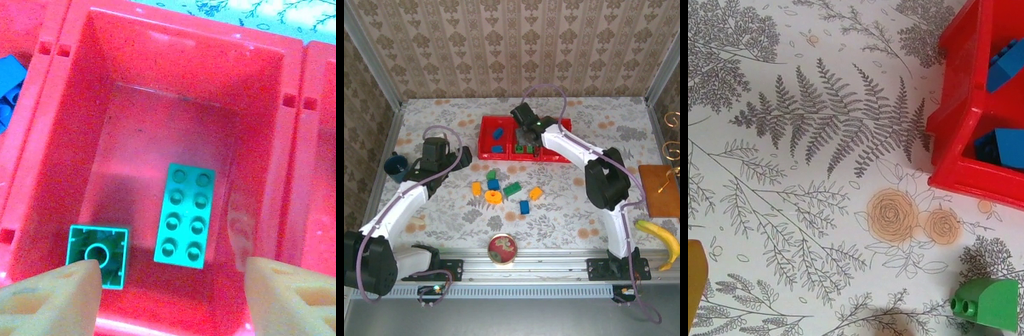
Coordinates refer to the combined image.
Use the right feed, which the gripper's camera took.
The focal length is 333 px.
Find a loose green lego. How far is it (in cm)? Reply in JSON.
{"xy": [987, 301], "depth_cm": 21.2}
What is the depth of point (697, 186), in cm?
22.2
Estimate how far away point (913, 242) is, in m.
0.246
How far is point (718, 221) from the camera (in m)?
0.218
